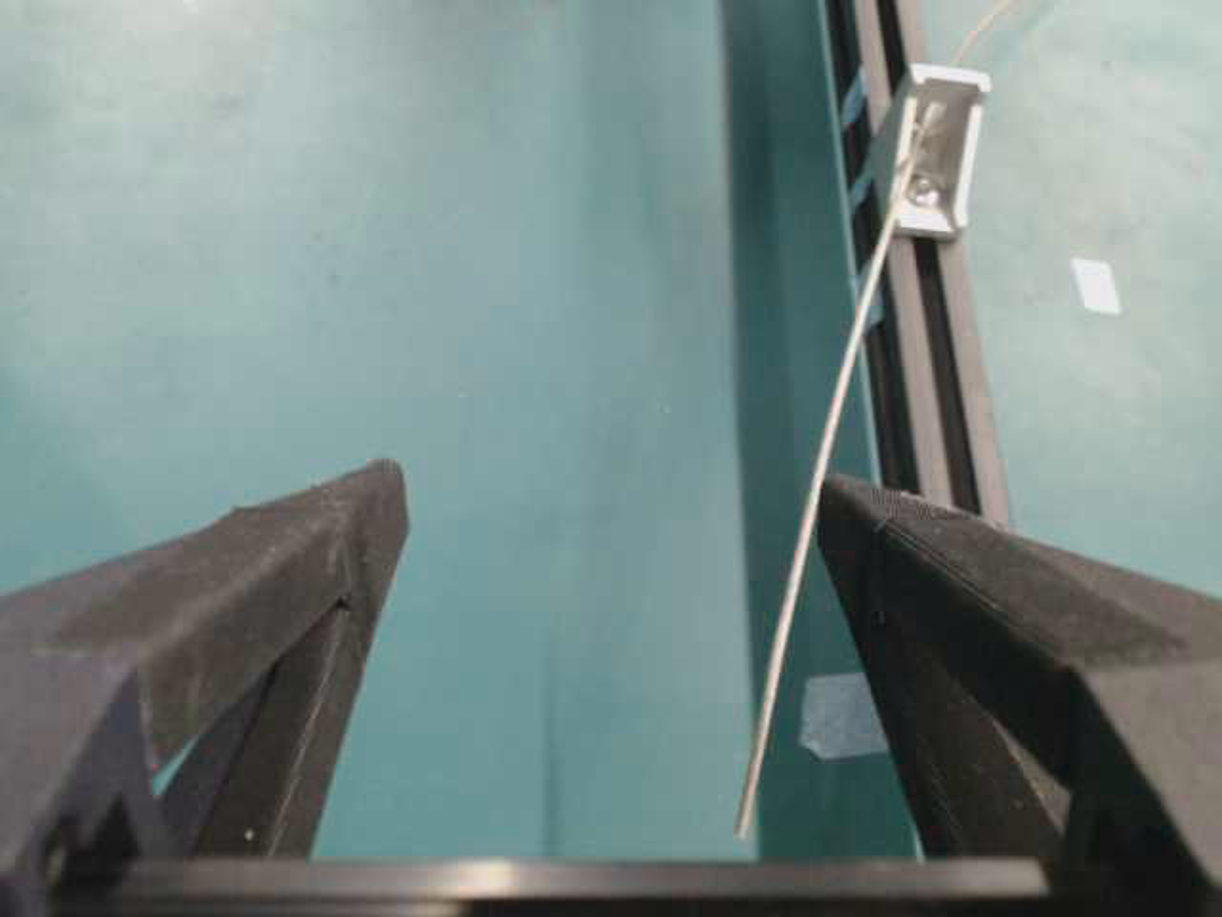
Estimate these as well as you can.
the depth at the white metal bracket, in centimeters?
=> 28.2 centimetres
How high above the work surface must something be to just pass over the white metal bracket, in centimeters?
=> 6.3 centimetres
